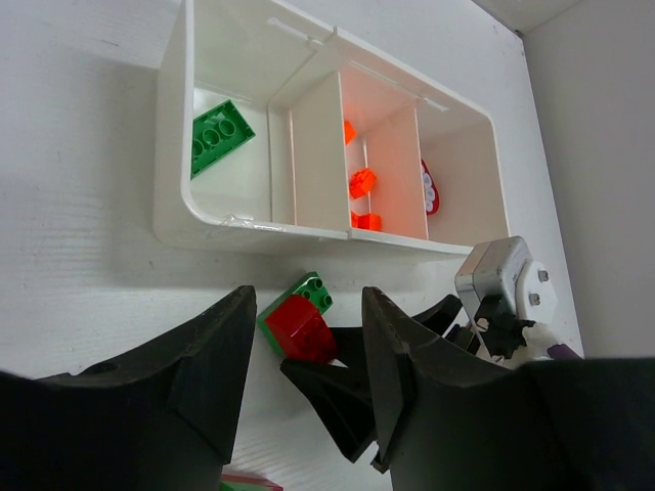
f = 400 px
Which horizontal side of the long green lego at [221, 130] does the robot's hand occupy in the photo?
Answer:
right
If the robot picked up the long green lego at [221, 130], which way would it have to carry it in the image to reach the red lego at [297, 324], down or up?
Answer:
down
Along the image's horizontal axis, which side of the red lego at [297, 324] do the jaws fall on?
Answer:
right
